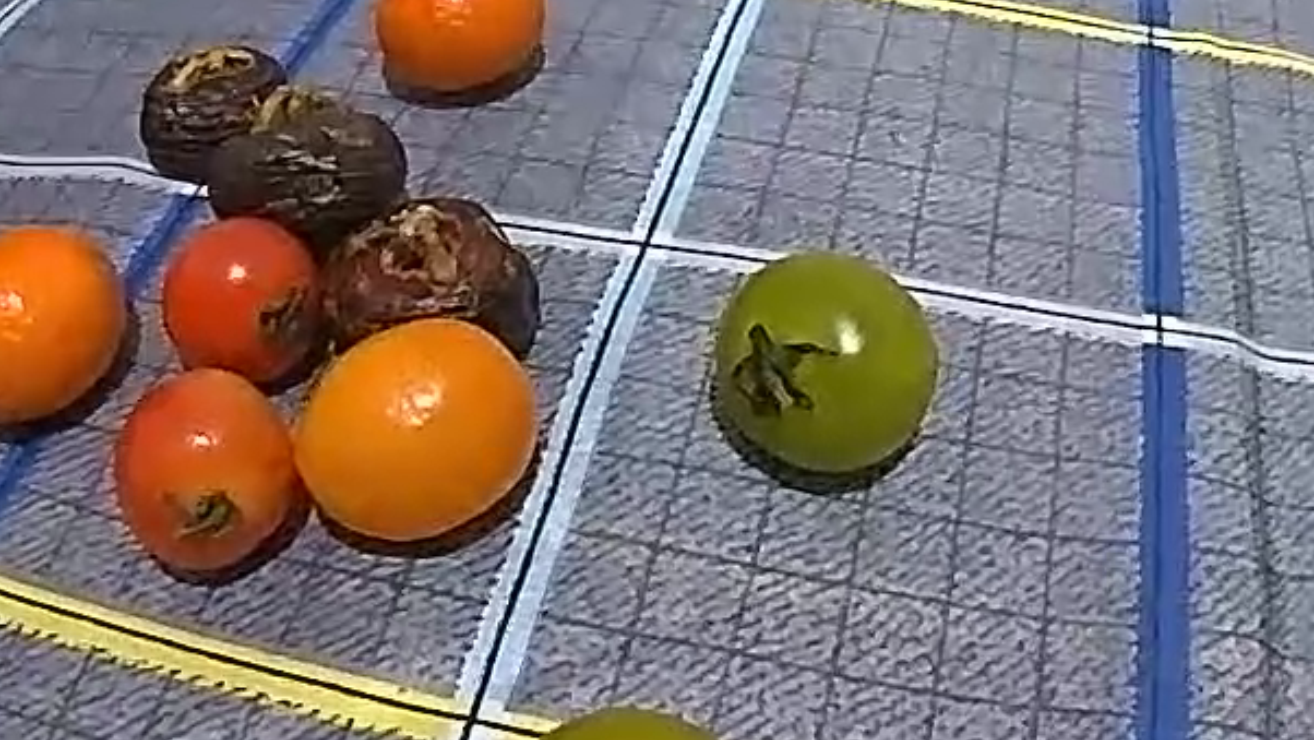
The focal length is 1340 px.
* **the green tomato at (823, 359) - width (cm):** 4
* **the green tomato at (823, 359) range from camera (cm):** 21
